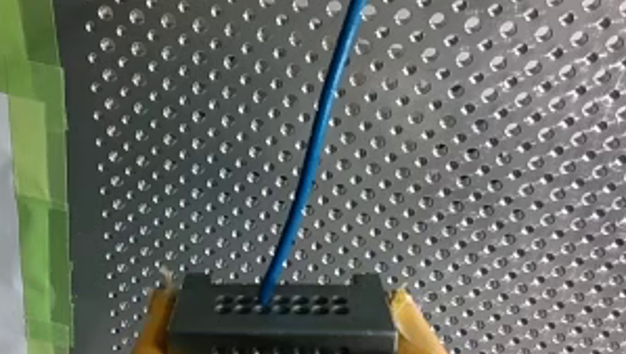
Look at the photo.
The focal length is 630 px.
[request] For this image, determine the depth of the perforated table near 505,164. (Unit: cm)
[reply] 41.9 centimetres
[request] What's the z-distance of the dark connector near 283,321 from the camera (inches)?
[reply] 4.5 inches
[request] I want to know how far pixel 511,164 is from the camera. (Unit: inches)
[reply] 16.5 inches
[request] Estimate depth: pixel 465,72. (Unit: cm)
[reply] 39.2 centimetres
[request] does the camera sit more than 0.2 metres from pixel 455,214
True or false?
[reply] true
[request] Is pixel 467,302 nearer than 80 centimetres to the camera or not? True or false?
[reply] true
